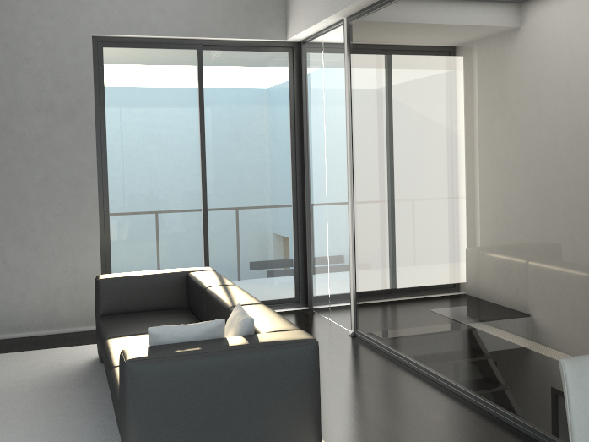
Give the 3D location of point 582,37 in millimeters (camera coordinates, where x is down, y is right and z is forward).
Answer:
(-856, 1348, 3415)

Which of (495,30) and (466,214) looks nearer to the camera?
(495,30)

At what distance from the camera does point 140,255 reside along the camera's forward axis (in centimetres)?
721

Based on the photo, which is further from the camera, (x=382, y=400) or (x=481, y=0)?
(x=382, y=400)

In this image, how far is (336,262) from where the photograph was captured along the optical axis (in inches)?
269

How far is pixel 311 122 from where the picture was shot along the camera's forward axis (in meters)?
7.28

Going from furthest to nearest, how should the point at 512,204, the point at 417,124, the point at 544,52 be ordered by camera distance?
the point at 417,124, the point at 512,204, the point at 544,52

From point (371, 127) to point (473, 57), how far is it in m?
1.59

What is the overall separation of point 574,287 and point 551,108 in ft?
2.92

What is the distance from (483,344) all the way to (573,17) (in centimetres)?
196

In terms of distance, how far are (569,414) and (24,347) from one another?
5.39 m

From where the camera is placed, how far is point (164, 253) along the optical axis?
728 centimetres

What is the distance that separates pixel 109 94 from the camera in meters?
7.02

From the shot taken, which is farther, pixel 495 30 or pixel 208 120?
pixel 208 120

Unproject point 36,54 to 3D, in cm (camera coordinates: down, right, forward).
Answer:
(-148, -229, 672)

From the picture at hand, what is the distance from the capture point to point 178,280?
19.4 feet

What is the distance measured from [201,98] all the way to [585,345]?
472 centimetres

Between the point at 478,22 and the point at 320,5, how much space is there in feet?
7.83

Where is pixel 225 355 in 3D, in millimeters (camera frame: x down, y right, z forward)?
(614, -314, 3479)

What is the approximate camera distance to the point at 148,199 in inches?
283

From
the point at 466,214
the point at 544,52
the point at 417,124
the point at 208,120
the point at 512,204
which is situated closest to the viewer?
the point at 544,52

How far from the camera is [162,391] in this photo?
3.39m

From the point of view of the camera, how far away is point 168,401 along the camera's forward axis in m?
3.40
